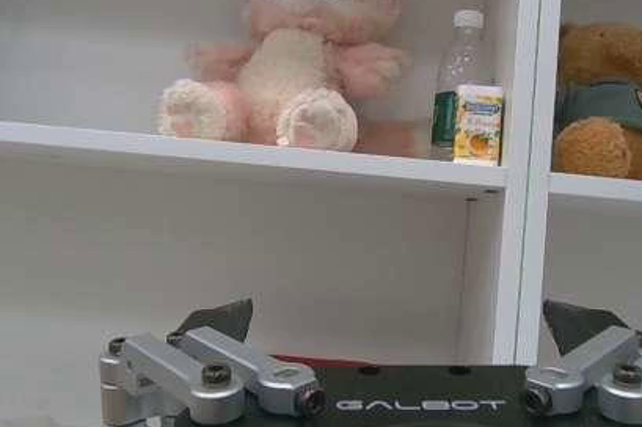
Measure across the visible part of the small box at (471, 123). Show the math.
True span ≈ 4.2 cm
Edges: (455, 123), (500, 125)
Span in the image = √((500 − 455)² + (125 − 123)²) = 45 px
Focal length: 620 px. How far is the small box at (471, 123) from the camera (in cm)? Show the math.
Depth = focal length × true span / span in the image = 620 × 4.2 / 45 = 57.9 cm
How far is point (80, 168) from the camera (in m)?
0.779
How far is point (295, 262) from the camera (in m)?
0.764
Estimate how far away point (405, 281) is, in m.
0.759
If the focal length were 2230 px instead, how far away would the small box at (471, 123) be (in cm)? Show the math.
Depth = focal length × true span / span in the image = 2230 × 4.2 / 45 = 208.1 cm
